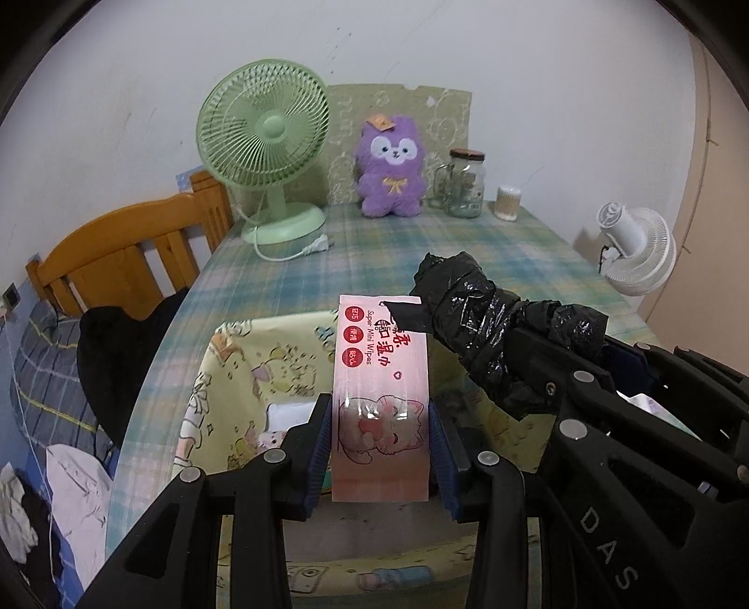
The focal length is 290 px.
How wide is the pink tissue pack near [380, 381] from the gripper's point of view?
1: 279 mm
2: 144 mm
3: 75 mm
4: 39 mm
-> 4
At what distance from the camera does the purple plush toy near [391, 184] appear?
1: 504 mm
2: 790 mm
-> 1
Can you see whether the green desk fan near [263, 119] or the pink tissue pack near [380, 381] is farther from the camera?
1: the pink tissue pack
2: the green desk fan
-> 2
